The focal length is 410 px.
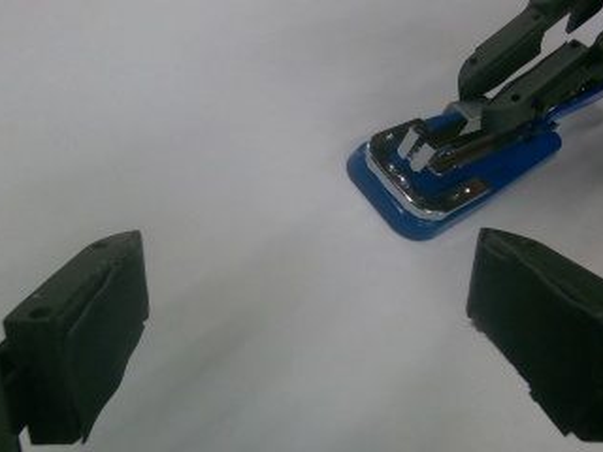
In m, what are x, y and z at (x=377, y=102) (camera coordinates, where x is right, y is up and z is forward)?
(0.045, 0.073, 0.248)

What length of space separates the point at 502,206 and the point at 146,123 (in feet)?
0.620

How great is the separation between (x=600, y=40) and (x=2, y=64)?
0.877 feet

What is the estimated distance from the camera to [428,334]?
0.567 ft

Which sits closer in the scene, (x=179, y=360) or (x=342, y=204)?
(x=179, y=360)

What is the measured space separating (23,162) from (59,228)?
39 millimetres

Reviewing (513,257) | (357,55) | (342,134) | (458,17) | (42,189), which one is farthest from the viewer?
(458,17)

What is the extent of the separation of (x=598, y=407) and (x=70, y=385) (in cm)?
8.4

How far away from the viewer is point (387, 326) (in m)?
0.170

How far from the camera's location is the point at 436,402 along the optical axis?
0.158 m

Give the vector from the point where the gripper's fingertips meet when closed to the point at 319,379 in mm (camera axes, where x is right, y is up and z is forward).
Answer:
(6, -49, 37)

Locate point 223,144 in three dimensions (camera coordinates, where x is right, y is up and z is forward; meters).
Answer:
(-0.039, 0.041, 0.201)

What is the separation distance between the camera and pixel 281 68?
244 millimetres

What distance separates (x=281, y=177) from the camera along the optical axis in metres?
0.198

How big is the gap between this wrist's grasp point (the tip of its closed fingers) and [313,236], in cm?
7.1

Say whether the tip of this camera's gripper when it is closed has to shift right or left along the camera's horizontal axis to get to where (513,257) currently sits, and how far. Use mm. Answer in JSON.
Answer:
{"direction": "right", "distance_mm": 41}

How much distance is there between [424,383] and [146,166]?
0.149 m

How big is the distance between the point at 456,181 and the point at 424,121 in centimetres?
4.0

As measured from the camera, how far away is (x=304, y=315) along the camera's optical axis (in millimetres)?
163

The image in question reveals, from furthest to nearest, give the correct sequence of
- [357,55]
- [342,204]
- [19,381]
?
1. [357,55]
2. [342,204]
3. [19,381]

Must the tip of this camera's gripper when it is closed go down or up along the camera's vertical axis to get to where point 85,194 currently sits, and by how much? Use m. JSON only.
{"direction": "up", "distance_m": 0.021}

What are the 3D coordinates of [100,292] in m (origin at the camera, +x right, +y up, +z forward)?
(-0.036, -0.012, 0.071)

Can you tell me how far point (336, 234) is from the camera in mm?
188

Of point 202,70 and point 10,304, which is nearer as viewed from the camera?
point 10,304

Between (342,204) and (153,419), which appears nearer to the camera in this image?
(153,419)

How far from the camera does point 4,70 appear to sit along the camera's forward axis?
0.191 metres

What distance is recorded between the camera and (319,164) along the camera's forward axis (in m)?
0.209
